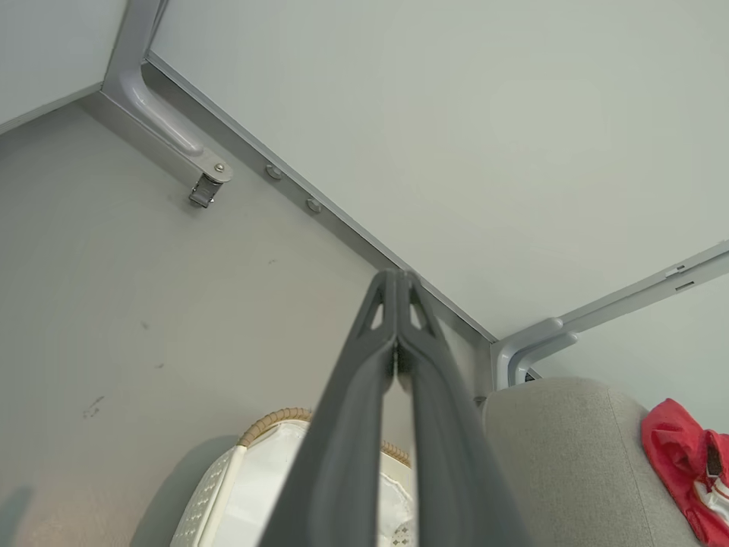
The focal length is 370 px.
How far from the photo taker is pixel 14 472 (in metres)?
0.35

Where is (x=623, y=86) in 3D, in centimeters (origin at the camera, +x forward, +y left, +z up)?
(55.1, -39.5, 28.7)

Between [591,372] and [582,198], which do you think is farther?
[591,372]

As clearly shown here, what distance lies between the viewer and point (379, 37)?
0.60 metres

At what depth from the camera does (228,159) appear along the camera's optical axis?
0.75m

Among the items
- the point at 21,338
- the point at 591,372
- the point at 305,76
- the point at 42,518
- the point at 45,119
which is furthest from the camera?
the point at 591,372

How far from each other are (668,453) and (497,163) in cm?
52.7

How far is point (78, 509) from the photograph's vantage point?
36.1cm

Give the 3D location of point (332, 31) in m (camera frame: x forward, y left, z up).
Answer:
(0.614, 0.051, 0.388)

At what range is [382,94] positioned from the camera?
656 millimetres

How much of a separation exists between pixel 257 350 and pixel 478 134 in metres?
0.52

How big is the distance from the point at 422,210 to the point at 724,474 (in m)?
0.62

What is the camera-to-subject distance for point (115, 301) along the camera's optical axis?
0.49 metres

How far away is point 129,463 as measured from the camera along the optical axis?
0.41 meters

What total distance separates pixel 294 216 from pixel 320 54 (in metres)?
0.30

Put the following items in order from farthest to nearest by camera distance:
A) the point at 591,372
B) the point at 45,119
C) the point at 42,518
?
1. the point at 591,372
2. the point at 45,119
3. the point at 42,518

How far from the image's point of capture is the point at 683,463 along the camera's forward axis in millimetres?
461

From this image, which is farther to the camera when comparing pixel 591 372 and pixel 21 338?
pixel 591 372

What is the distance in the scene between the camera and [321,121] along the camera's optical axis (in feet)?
2.35

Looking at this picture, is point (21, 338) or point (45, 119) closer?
point (21, 338)

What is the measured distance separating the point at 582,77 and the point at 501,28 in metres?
0.15

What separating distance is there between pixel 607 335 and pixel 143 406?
947mm

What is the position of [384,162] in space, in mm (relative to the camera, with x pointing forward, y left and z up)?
(733, -41, 212)
